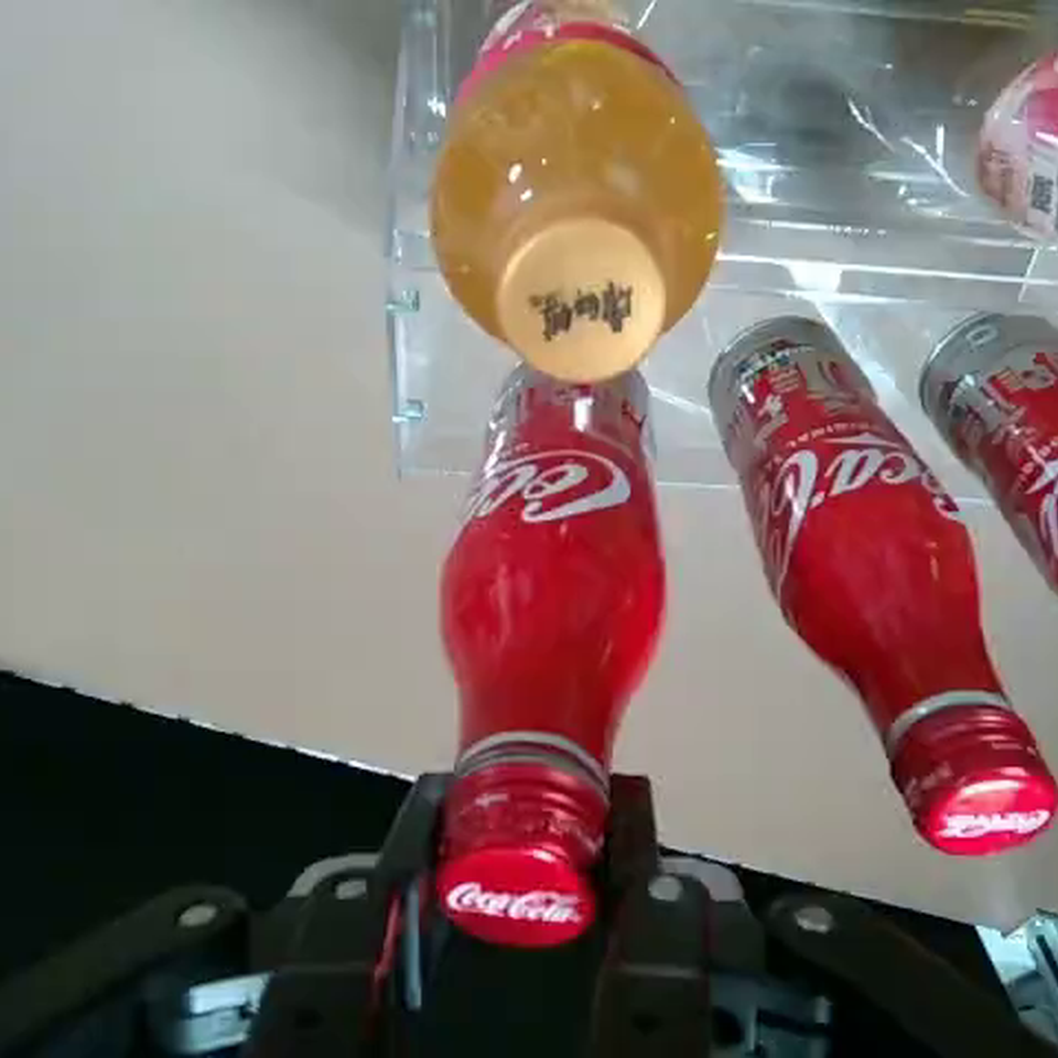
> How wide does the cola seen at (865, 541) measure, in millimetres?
45 millimetres
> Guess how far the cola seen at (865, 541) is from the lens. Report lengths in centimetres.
20.3 centimetres
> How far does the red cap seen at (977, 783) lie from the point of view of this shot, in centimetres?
15.9 centimetres
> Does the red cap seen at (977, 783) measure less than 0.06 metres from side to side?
Yes
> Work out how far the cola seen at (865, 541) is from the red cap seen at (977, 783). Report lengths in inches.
2.5 inches
